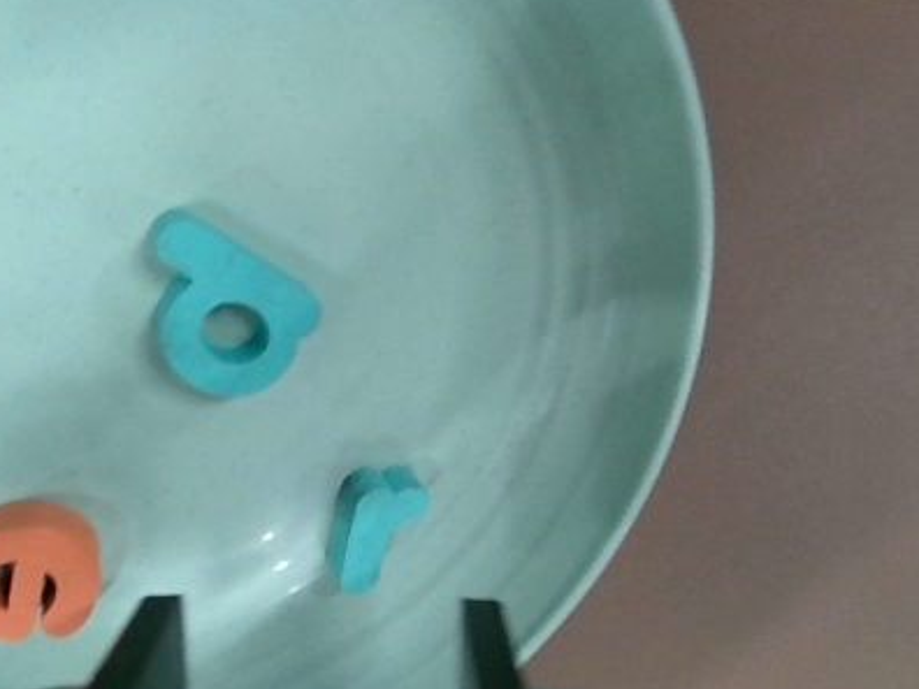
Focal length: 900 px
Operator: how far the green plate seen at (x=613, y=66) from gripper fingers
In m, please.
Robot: Around 0.11 m, I'd say.
